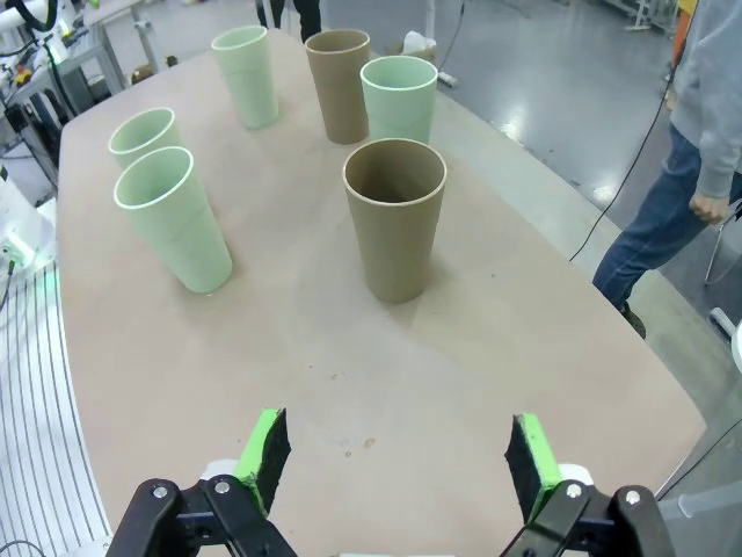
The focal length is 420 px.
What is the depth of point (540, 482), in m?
0.091
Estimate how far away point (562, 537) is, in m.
0.070
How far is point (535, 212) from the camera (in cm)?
174.5
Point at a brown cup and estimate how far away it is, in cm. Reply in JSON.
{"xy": [394, 222], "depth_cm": 33.1}
